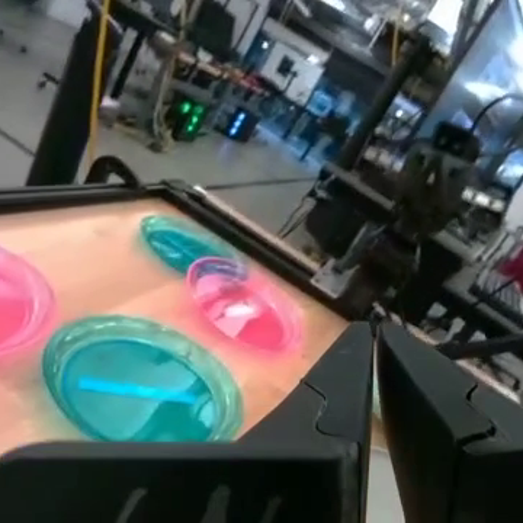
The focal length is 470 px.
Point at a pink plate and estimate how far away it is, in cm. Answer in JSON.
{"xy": [246, 307], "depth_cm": 58.7}
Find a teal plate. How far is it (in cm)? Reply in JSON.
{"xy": [143, 387], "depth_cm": 37.0}
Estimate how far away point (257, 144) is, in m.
5.144
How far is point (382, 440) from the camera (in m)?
0.494
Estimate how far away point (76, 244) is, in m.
0.502
